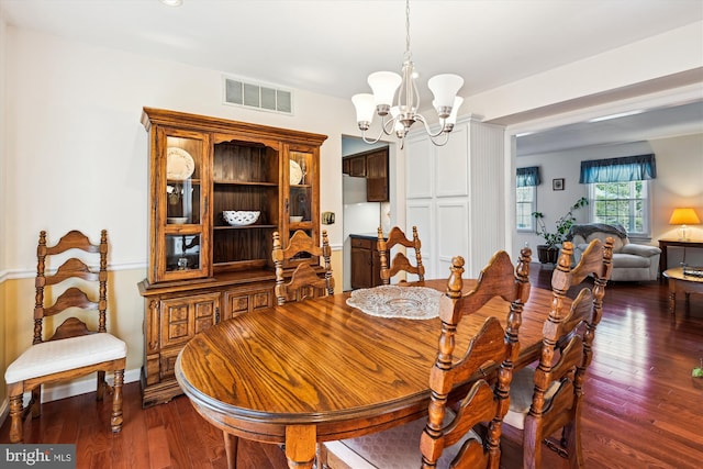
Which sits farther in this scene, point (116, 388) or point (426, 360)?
point (116, 388)

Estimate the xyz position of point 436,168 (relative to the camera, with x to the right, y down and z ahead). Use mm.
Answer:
(939, -727, 3828)

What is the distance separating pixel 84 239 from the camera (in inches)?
97.3

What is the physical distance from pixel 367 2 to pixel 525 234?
7772 mm

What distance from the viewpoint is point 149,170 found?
8.00ft

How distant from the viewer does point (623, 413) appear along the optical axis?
7.32 feet

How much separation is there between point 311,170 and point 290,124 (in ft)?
2.11

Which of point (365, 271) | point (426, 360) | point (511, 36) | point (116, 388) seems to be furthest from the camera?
point (365, 271)

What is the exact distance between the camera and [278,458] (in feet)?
6.15

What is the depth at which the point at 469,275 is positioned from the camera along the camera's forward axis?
356 cm

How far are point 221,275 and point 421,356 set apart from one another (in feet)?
6.96

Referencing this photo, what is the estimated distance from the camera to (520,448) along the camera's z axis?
1.96 m

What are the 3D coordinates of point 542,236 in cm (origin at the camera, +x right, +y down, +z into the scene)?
(448, 5, 815)

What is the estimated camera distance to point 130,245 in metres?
2.74

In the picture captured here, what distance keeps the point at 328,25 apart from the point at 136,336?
2741 millimetres

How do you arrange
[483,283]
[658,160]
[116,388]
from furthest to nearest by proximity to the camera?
[658,160] > [116,388] > [483,283]

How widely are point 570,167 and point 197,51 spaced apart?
26.0 ft

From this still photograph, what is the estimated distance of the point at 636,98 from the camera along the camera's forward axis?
9.62 feet

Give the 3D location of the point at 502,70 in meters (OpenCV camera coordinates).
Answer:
(1.35, -1.46, 3.09)

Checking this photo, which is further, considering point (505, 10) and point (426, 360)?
point (505, 10)

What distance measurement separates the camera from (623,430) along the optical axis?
6.77 feet

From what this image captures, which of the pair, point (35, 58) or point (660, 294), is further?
point (660, 294)

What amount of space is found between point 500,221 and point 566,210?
5.16 metres
